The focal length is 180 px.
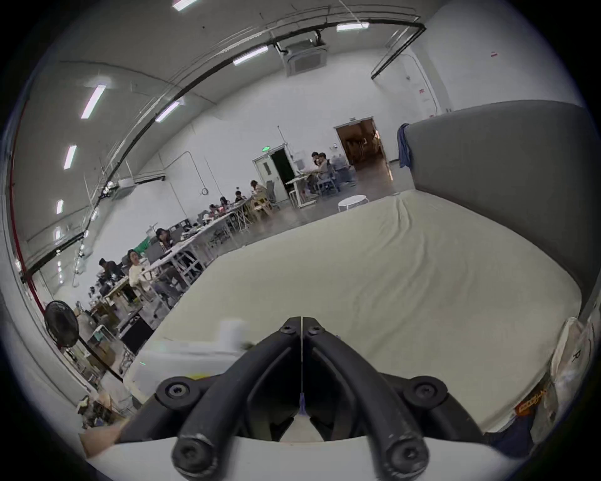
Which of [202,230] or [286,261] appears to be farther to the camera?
[202,230]

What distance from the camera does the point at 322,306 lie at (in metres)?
0.586

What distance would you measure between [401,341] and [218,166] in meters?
8.235

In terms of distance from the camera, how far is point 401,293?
48.3 centimetres

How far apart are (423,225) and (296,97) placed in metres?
7.303

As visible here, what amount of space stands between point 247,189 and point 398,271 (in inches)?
291.93

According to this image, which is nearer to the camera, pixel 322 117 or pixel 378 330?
pixel 378 330

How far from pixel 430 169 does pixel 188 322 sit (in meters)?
1.734

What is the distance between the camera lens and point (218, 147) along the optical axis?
21.120 ft

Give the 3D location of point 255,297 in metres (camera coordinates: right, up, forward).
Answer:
(-0.213, -0.268, 0.802)

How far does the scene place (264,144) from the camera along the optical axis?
20.835 feet

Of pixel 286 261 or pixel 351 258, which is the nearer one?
pixel 351 258

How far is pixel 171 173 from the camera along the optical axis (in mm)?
6951

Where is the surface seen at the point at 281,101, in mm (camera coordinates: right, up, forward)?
(-754, 5471, 5575)

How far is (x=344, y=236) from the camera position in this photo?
1003 millimetres

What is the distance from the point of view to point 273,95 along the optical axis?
5484 mm

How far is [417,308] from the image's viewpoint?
40.7 centimetres

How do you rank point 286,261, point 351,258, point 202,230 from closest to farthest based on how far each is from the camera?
1. point 351,258
2. point 286,261
3. point 202,230

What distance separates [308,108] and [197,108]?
4.088m

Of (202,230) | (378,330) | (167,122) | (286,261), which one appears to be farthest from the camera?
(167,122)

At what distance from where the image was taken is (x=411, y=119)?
5308 mm

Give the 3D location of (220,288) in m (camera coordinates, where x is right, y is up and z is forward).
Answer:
(-0.511, -0.305, 1.035)

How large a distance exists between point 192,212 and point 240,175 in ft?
10.662
